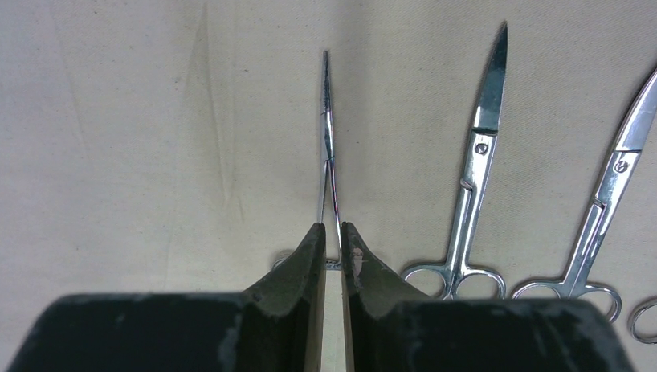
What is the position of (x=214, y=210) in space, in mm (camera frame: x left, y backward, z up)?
(57, -175, -13)

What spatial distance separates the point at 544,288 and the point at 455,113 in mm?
101

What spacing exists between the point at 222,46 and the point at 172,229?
9.8 cm

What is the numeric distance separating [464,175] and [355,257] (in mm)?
75

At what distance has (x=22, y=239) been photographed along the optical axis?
20.0cm

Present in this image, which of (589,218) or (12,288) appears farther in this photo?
(12,288)

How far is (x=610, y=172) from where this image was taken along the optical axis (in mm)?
140

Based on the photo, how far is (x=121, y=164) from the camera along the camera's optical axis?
6.75 inches

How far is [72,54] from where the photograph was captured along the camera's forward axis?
15.2cm

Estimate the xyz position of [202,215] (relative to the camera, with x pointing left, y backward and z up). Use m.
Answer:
(0.064, -0.177, -0.015)

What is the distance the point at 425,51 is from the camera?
5.22 inches

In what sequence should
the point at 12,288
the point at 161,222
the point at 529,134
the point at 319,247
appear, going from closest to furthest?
the point at 319,247 < the point at 529,134 < the point at 161,222 < the point at 12,288

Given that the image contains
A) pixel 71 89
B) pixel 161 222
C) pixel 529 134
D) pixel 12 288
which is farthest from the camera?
pixel 12 288

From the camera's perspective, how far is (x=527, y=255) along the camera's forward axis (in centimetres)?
16.1

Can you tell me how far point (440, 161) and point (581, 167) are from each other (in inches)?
2.28

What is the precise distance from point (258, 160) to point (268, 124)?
18 mm

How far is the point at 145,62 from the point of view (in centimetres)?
14.9

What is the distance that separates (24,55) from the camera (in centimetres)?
15.6

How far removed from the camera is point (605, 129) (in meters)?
0.134

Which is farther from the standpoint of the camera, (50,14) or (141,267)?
(141,267)

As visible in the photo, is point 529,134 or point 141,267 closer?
point 529,134

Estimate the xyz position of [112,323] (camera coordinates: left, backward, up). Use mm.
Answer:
(21, -34, -13)

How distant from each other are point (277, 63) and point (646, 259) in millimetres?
187
